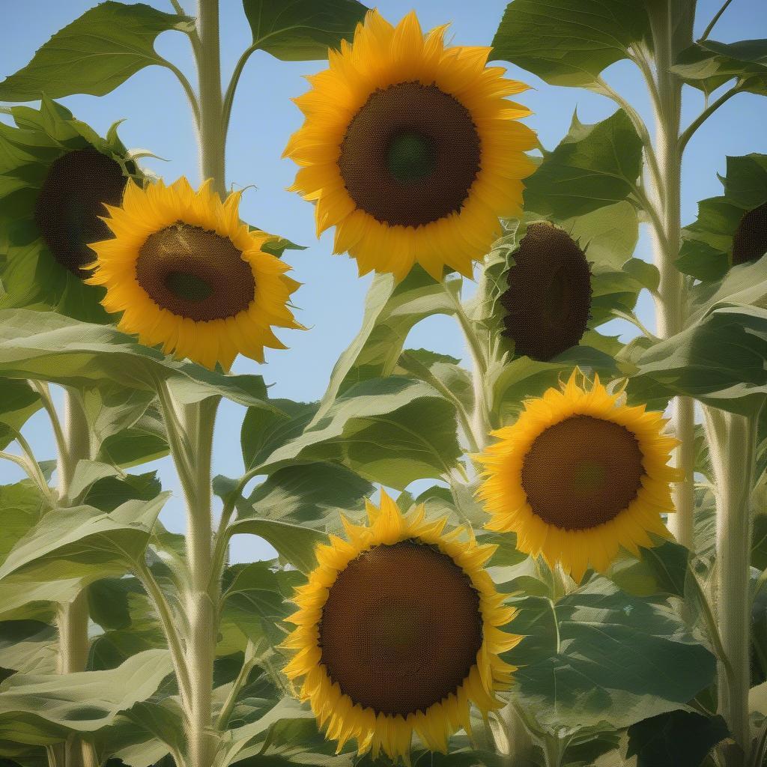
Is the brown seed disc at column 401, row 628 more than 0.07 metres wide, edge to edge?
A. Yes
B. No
A
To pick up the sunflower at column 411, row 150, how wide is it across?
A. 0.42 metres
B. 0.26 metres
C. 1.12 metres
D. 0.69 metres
B
